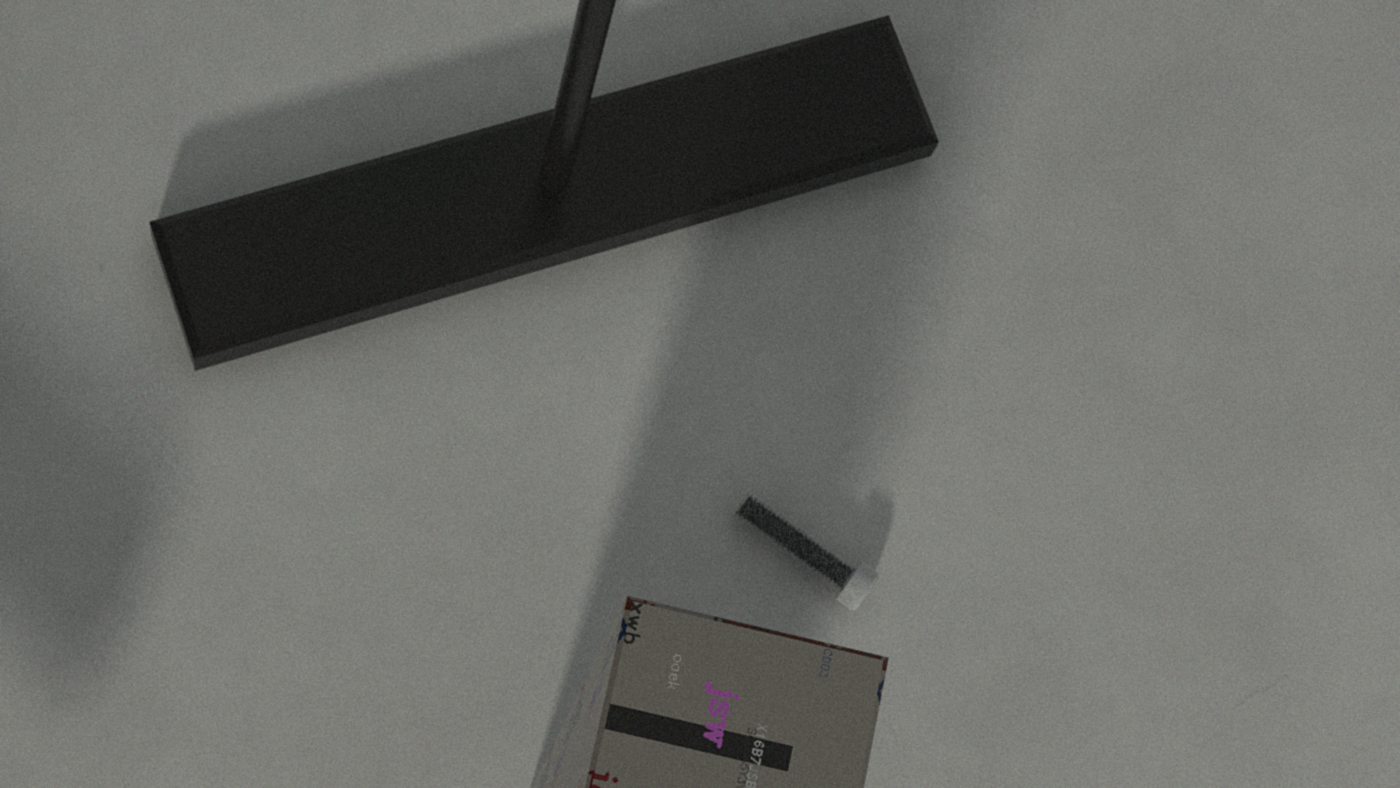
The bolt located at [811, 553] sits 57.7 centimetres from the camera.
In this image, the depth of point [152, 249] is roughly 58.4 centimetres.
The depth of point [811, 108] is 59.9 centimetres.
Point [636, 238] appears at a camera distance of 59.4 centimetres.
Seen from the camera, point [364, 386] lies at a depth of 58.1 centimetres.
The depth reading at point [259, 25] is 60.1 centimetres.
